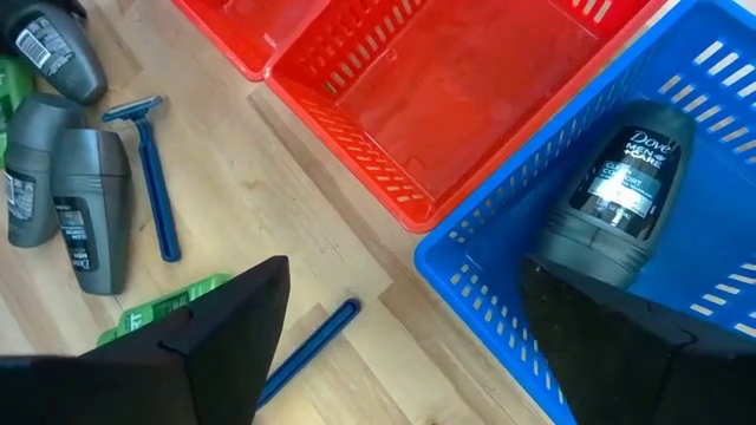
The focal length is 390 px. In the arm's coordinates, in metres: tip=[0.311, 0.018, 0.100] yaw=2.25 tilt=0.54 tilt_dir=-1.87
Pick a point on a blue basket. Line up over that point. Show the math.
Blue basket: pixel (686, 66)
Spot straight below the gripper: (445, 264)
Error right in the image ~ 0.099 m
Error up in the image ~ 0.083 m
Image right, in the arm's axes = (cos(yaw), sin(yaw)) = (cos(2.25), sin(2.25)) = (-0.628, 0.778)
Image up, in the arm's axes = (-sin(yaw), cos(yaw)) = (-0.778, -0.628)
Move = error right * image right + error up * image up = 0.099 * (-0.628, 0.778) + 0.083 * (-0.778, -0.628) = (-0.127, 0.025) m
New position = tip + move = (0.311, 0.018) + (-0.127, 0.025) = (0.184, 0.043) m
Distance to move = sqrt((-0.127)**2 + 0.025**2) = 0.129 m
Lined up to begin with (within 0.02 m)? 0.129 >= 0.02, so no
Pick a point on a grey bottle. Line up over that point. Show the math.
Grey bottle: pixel (43, 31)
Spot straight below the gripper: (445, 264)
Error right in the image ~ -0.280 m
Error up in the image ~ 0.156 m
Image right, in the arm's axes = (cos(yaw), sin(yaw)) = (cos(2.25), sin(2.25)) = (-0.628, 0.778)
Image up, in the arm's axes = (-sin(yaw), cos(yaw)) = (-0.778, -0.628)
Move = error right * image right + error up * image up = -0.280 * (-0.628, 0.778) + 0.156 * (-0.778, -0.628) = (0.054, -0.316) m
New position = tip + move = (0.311, 0.018) + (0.054, -0.316) = (0.365, -0.298) m
Distance to move = sqrt(0.054**2 + (-0.316)**2) = 0.321 m
Lined up to begin with (within 0.02 m)? 0.321 >= 0.02, so no
